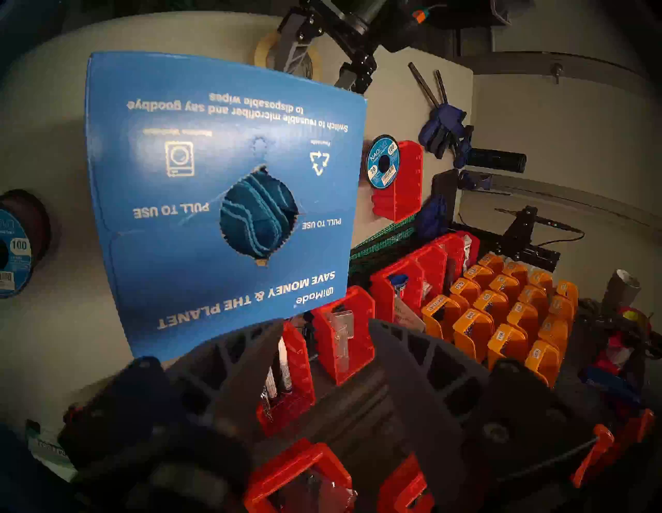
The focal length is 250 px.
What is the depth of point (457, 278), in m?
0.651
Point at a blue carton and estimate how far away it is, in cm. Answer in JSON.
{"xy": [224, 166], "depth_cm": 14.0}
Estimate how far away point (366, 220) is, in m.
0.597
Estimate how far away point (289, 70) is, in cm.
24.4
